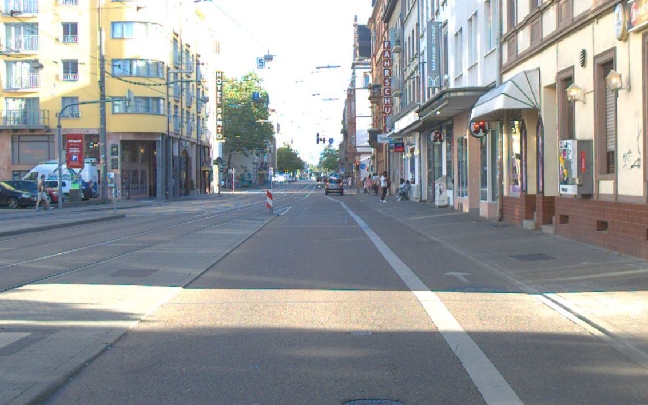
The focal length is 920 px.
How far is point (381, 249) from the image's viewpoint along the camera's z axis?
63.8ft

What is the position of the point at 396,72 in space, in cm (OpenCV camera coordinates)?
(515, -872, 6486)

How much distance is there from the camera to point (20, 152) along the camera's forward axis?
71504mm

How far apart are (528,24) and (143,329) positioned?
1635 centimetres

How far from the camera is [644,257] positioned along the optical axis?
1468 centimetres

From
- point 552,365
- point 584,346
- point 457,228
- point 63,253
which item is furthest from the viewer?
point 457,228

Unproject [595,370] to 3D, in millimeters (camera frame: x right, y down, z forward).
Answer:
(2176, 1281, 7350)

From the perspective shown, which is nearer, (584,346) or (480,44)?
(584,346)

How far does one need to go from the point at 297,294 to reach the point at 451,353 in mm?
4233

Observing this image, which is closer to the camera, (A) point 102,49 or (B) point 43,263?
(B) point 43,263

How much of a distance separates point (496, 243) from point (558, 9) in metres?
5.09

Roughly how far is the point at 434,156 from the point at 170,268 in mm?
30077

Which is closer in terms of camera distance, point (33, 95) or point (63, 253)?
point (63, 253)

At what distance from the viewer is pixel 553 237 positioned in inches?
779

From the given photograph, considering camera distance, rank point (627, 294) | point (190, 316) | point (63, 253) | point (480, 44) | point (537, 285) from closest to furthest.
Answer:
point (190, 316), point (627, 294), point (537, 285), point (63, 253), point (480, 44)

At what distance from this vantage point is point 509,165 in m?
26.0

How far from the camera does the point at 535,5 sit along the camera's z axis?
73.9 feet

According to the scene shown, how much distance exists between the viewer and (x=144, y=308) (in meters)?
10.6

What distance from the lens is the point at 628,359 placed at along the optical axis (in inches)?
302

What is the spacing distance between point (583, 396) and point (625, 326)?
2882 mm

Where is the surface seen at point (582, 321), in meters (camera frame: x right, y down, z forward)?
(2.72, 1.19, 9.65)

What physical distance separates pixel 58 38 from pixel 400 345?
222 ft

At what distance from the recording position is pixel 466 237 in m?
22.5
